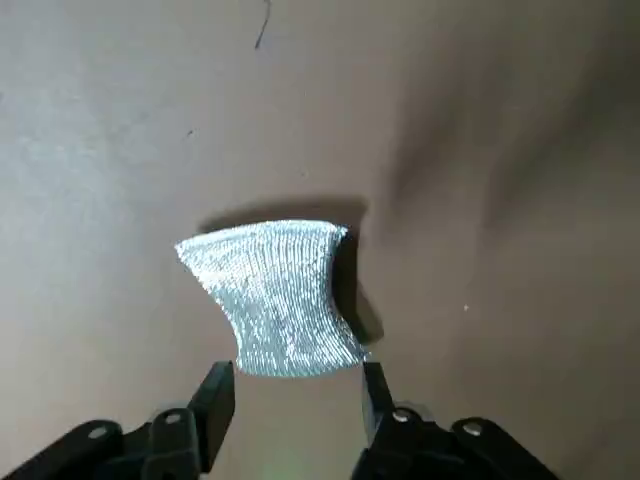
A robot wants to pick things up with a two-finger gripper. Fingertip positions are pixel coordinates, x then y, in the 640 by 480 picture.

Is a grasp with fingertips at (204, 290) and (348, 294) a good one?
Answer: Yes

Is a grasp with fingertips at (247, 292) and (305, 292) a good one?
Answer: No

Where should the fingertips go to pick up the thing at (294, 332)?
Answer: [[215, 307], [351, 289]]

